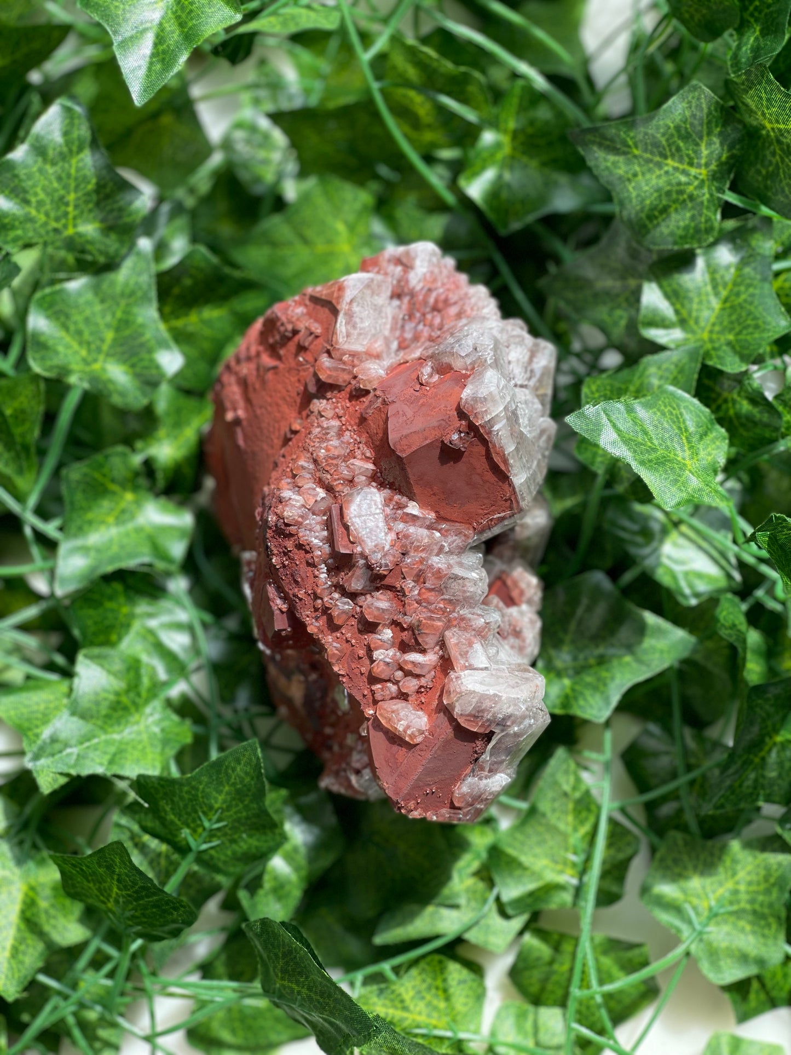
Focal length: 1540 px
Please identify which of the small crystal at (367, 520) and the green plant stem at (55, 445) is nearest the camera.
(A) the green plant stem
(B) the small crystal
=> B
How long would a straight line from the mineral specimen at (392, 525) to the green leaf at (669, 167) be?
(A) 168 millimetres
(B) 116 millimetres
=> B
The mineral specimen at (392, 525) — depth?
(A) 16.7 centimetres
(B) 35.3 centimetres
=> B
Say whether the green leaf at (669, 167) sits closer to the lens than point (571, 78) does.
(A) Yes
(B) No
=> A
